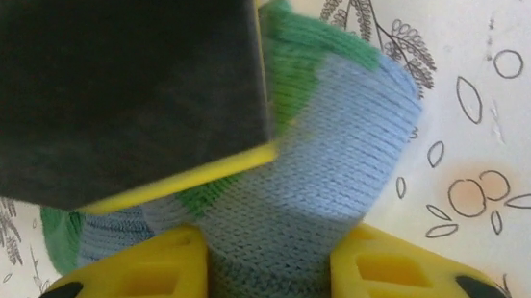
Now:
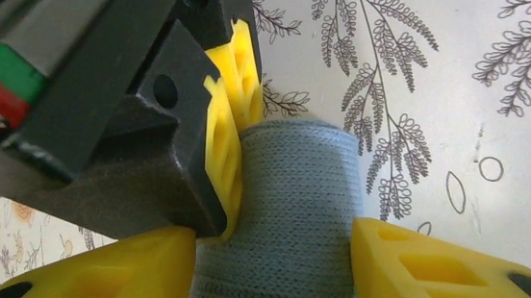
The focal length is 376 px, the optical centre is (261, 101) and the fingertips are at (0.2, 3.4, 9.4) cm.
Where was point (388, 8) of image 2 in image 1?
out of view
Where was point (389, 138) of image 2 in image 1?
[381, 52]
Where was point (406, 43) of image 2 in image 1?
out of view
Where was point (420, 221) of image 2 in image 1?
[431, 142]
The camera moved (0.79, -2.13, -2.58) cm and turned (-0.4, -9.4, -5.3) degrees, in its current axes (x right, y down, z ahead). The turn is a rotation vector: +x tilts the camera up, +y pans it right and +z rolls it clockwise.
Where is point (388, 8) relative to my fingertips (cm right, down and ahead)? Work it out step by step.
Same point in image 1: out of view, so can't triangulate
Depth by eye ≈ 11.9 cm
Right of the camera = (x - centre x) * depth / focal length = (388 - 261) * 11.9 / 376 = 4.0 cm
Down from the camera = (y - centre y) * depth / focal length = (8 - 101) * 11.9 / 376 = -2.9 cm
From the fingertips = (right, down, depth) - fingertips = (4.0, -2.9, 11.9) - (0.2, 3.4, 9.4) = (3.8, -6.3, 2.5) cm
Would closing now pinch that exact spot? no
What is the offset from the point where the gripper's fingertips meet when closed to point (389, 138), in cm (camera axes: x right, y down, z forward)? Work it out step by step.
Same point in image 1: (381, 52)
Lens distortion: small
Corrected for the turn = (381, 52) rotated by (0.4, 9.4, 5.3) degrees = (458, 61)
Disparity in y = 61 - 138 = -77 px
Pixels from centre = 61 - 101 = -40 px
Depth = (focal length * move down - pixels from centre * move ahead) / disparity = (376 * (-2.13) - (-40) * (-2.58)) / (-77) = (-800.88 - 103.2) / (-77) = -904.08 / (-77) = 11.7 cm
Right of the camera = (x - centre x) * depth / focal length = (389 - 261) * 11.7 / 376 = 4.0 cm
Down from the camera = (y - centre y) * depth / focal length = (138 - 101) * 11.7 / 376 = 1.2 cm
From the fingertips = (right, down, depth) - fingertips = (4.0, 1.2, 11.7) - (0.2, 3.4, 9.4) = (3.8, -2.2, 2.3) cm
Would closing now pinch that exact spot? no
